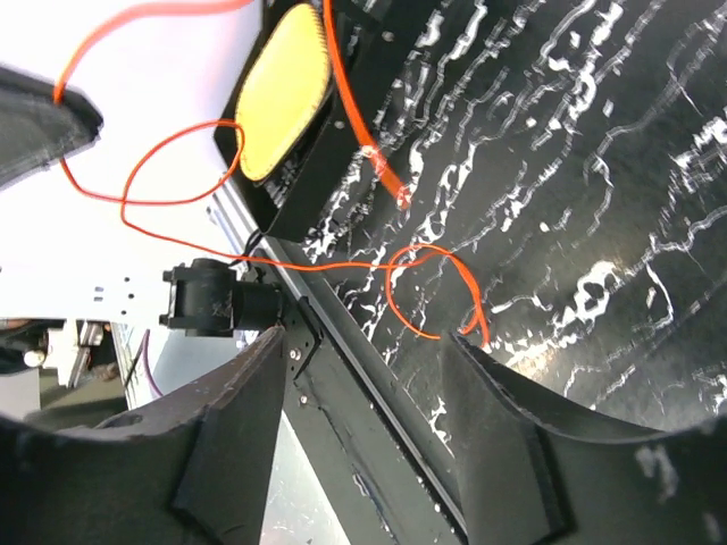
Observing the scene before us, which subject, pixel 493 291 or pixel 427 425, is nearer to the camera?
pixel 493 291

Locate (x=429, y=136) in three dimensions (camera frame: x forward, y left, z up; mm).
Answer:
(442, -62, 140)

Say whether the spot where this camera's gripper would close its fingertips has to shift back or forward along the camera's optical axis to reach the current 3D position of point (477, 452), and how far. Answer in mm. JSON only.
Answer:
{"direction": "back", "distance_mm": 49}

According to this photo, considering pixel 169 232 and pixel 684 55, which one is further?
pixel 169 232

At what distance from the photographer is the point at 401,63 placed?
445 mm

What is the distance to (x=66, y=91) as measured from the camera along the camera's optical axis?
0.479 ft

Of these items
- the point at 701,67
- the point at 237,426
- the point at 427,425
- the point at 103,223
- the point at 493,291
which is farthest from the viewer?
the point at 103,223

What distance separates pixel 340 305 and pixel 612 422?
0.450 meters

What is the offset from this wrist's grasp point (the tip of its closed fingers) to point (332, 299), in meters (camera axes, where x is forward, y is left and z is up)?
(0.380, 0.041, -0.006)

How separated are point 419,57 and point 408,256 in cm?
21.1

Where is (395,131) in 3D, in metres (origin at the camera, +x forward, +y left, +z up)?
(0.477, -0.030, 0.157)

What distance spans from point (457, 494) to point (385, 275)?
8.42 inches

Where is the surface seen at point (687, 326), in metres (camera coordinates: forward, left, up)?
(0.272, -0.197, -0.030)

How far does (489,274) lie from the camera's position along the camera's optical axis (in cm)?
37.6

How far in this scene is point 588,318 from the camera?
0.314m

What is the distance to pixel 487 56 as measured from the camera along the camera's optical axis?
15.90 inches

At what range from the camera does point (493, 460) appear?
87mm

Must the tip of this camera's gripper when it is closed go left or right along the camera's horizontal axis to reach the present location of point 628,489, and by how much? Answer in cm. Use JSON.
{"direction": "right", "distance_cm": 3.0}

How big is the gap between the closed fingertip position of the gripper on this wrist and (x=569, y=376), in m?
0.230

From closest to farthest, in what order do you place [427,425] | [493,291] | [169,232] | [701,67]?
[701,67], [493,291], [427,425], [169,232]

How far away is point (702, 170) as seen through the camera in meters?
0.276

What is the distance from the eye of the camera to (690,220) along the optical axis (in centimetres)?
27.7

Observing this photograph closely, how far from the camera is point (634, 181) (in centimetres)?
30.3

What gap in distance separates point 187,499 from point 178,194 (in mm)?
767

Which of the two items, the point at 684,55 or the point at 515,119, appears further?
the point at 515,119

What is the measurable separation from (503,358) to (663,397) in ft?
0.367

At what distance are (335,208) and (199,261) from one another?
0.169 meters
